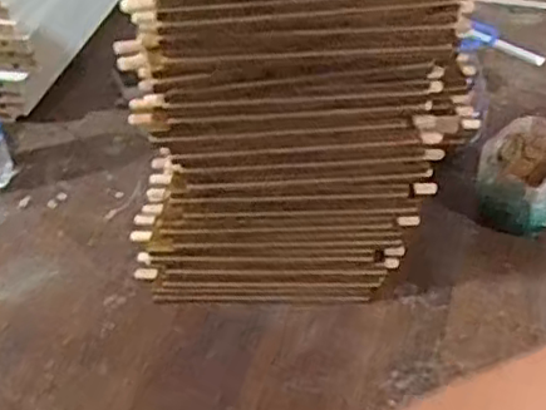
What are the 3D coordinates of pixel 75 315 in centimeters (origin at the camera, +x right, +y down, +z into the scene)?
(-15.8, 8.9, 63.2)

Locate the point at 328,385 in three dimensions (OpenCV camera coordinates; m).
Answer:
(0.041, 0.134, 0.574)

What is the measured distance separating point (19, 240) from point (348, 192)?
0.311 metres

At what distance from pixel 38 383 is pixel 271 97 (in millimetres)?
282

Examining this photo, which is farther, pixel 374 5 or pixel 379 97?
pixel 379 97

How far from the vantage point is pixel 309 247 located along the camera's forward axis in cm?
60.1

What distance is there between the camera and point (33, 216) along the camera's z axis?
72.6 centimetres

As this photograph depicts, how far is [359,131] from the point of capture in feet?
1.734

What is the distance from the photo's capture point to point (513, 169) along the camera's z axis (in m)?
0.696

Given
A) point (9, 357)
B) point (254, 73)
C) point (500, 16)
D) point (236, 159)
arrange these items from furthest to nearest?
point (500, 16) → point (9, 357) → point (236, 159) → point (254, 73)

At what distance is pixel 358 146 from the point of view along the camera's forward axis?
53.9 cm

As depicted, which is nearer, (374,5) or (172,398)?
(374,5)

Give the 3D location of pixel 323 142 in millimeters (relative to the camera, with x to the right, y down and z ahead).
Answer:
(35, -44, 534)

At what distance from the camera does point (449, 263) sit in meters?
0.650

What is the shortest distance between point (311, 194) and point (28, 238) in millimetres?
282

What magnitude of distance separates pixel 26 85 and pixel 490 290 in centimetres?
50.9

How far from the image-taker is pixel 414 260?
64.8cm

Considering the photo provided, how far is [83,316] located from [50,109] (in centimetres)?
41.3

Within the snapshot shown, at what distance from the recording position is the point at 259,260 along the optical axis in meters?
0.610

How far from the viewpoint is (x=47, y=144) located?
2.715ft

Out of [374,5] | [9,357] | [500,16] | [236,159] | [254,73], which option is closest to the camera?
[374,5]

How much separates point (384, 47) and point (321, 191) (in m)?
0.136
